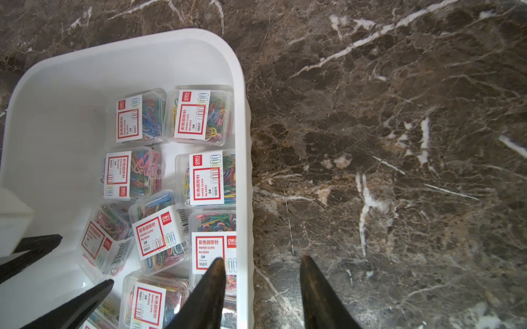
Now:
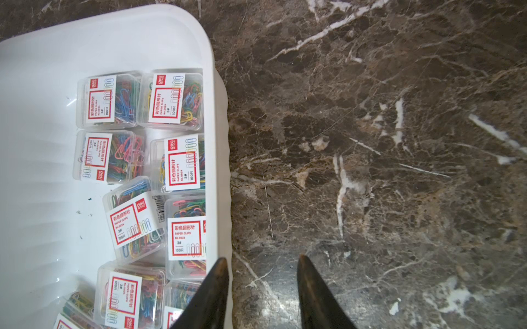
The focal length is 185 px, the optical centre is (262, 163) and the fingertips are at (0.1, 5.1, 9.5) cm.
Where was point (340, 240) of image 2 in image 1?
[363, 259]
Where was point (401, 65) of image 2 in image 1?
[426, 84]
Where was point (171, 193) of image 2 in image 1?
[195, 207]
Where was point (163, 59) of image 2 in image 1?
[189, 76]
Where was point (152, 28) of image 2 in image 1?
[183, 50]
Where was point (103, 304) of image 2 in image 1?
[128, 313]
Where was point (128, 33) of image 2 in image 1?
[159, 55]
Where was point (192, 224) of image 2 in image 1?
[216, 239]
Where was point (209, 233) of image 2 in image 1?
[239, 249]
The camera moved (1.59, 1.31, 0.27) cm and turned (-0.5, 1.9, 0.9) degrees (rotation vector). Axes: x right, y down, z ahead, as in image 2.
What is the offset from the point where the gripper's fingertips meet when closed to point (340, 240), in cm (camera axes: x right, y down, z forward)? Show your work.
Match in image 1: (363, 259)
Lens distortion: small
With the camera's turn undone = (363, 259) rotated by (0.5, -1.9, -0.9) degrees = (356, 254)
Parallax in x = 356 - 340 = 16 px
Pixels from centre = 356 - 262 = 94 px
Depth = (focal length * move right - pixels from centre * move ahead) / parallax = (185 * 1.59 - 94 * 0.27) / 16 = (294.15 - 25.38) / 16 = 268.77 / 16 = 16.8 cm
Right of the camera ≈ 7.1 cm
Down from the camera ≈ 6.5 cm
From the fingertips = (right, down, depth) - fingertips = (7.1, 6.5, 16.8) - (0.1, 5.1, 9.5) = (7.0, 1.4, 7.3) cm
Between the fingers? no
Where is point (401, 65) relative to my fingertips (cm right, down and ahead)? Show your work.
Match in image 1: (426, 84)
Lens distortion: small, but non-square pixels can throw off triangulation
Depth ≈ 16.9 cm
Right of the camera ≈ 12.7 cm
Down from the camera ≈ -8.4 cm
From the fingertips = (right, down, depth) - fingertips = (12.7, -8.4, 16.9) - (0.1, 5.1, 9.5) = (12.6, -13.5, 7.4) cm
Between the fingers? no
